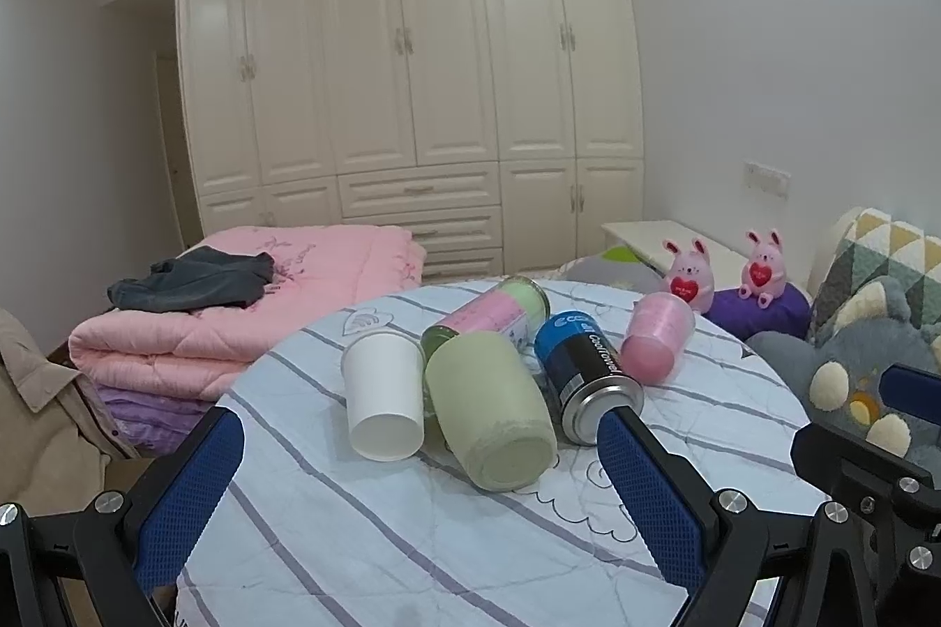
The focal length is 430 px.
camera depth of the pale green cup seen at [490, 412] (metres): 0.256
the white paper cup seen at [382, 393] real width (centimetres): 6.1
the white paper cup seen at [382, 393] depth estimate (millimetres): 299
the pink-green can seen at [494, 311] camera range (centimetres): 38.9
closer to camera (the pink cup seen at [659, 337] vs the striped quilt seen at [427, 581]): striped quilt
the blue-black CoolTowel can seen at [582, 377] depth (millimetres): 283
